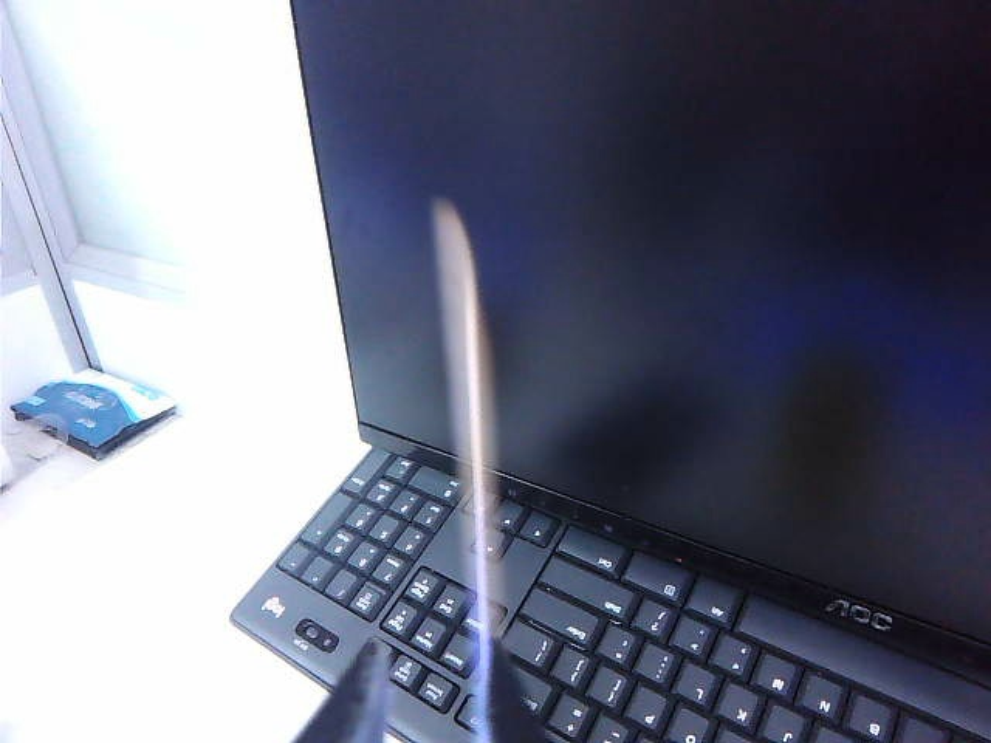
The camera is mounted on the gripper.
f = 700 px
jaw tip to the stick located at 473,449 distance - 11 inches
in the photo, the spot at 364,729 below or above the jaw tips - below
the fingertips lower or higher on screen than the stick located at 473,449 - lower
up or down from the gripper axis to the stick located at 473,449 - down
